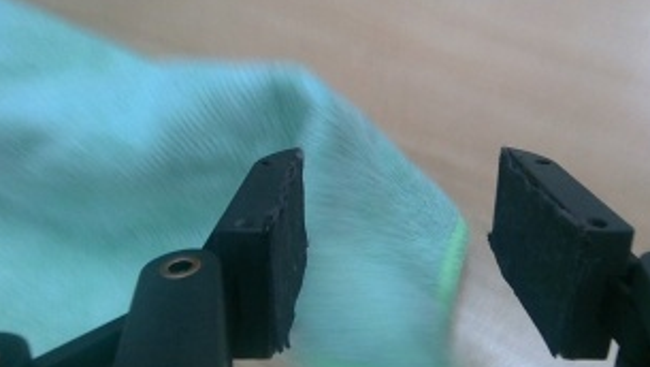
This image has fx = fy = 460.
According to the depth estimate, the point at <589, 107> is 19.0 cm from the camera.
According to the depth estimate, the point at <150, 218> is 19.5 cm from the camera.
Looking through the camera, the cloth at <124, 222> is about 19.6 cm away.
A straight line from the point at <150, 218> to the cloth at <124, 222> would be 1.1 cm long.
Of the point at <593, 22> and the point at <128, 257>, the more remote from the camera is the point at <593, 22>.
